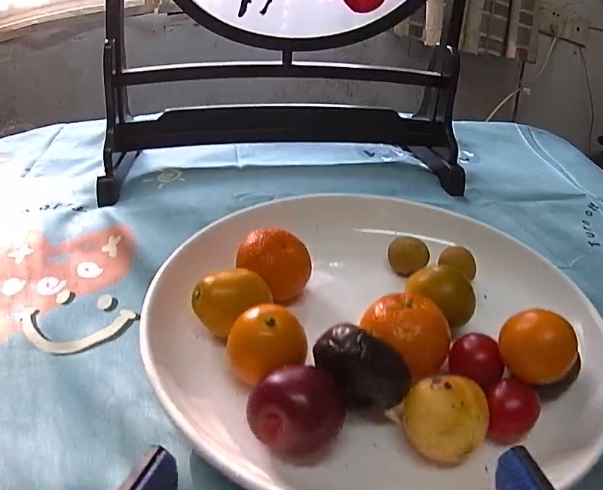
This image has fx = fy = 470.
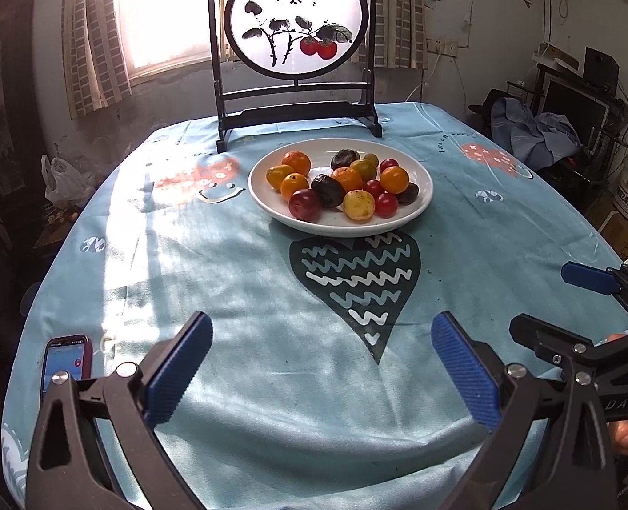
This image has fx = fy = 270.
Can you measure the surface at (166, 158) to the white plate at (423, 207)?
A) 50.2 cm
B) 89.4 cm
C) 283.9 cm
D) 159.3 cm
A
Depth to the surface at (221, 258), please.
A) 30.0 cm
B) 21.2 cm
A
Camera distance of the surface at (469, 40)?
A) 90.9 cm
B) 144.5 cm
A
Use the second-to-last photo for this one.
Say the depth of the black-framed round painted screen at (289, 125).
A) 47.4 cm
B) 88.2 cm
A
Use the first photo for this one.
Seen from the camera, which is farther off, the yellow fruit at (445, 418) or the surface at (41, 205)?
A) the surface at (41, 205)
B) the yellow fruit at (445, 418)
A
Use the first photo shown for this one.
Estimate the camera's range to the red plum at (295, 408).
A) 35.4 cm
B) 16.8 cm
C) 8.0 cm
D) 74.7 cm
B
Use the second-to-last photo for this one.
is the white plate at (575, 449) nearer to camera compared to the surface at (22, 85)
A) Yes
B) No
A
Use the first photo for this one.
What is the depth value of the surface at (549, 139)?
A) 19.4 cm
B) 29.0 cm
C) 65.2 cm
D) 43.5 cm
C
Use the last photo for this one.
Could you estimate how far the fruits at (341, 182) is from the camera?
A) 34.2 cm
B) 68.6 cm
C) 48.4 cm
A
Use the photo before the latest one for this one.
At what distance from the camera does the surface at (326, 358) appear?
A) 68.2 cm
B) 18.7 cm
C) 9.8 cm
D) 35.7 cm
B
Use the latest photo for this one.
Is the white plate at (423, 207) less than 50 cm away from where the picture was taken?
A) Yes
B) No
A
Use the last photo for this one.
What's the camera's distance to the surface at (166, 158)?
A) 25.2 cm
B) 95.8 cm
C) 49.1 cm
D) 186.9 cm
C
